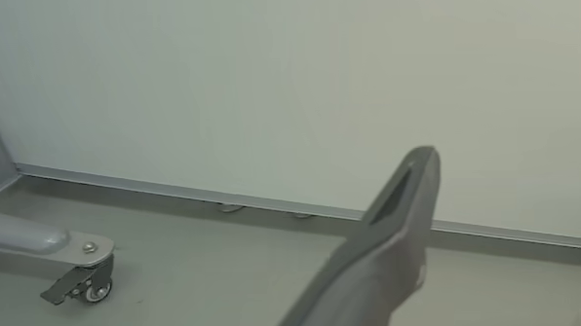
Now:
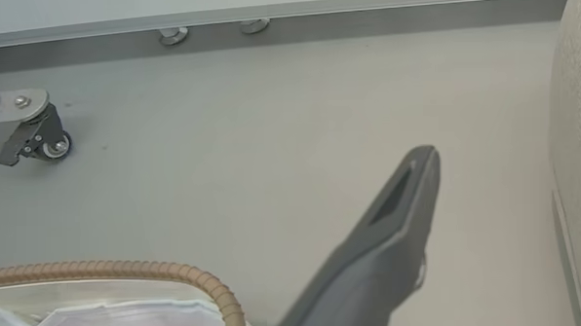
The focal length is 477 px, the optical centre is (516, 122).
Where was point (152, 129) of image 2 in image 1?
[186, 294]
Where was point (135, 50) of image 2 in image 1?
[192, 208]
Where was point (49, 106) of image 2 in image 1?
[110, 256]
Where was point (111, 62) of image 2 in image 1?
[168, 216]
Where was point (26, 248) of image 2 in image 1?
out of view
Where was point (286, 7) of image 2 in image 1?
[340, 210]
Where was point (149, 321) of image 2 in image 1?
out of view
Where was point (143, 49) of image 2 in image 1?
[200, 209]
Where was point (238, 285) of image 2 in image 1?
out of view
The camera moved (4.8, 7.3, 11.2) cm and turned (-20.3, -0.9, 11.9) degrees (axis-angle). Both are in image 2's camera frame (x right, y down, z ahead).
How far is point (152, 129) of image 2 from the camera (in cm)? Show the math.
In image 1: (186, 294)
Lens distortion: too large to triangulate
Estimated depth ~ 56.2 cm
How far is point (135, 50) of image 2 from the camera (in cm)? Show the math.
In image 1: (192, 208)
Lens distortion: too large to triangulate
Estimated depth ~ 65.0 cm
